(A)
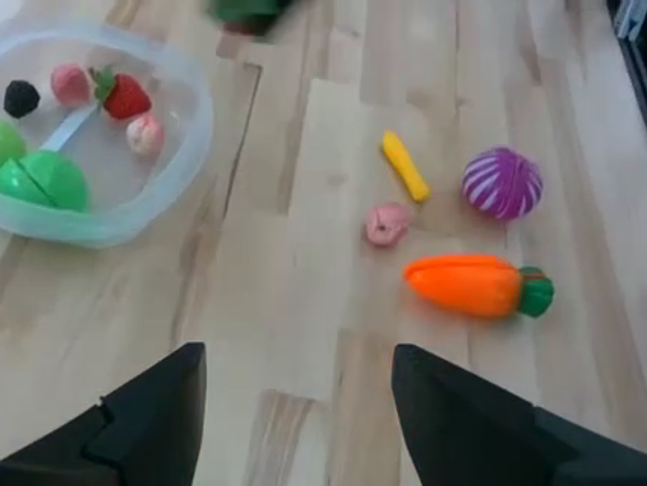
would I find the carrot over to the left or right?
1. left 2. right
2
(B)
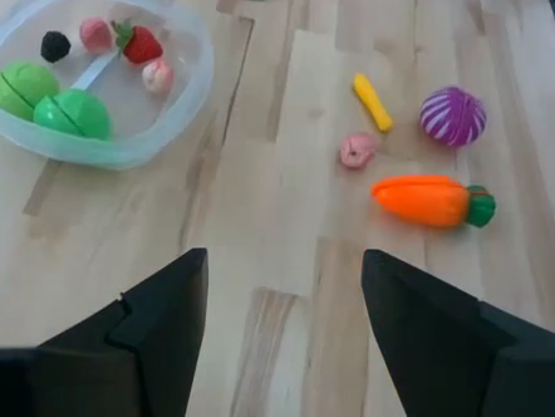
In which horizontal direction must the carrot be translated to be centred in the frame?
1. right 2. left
2
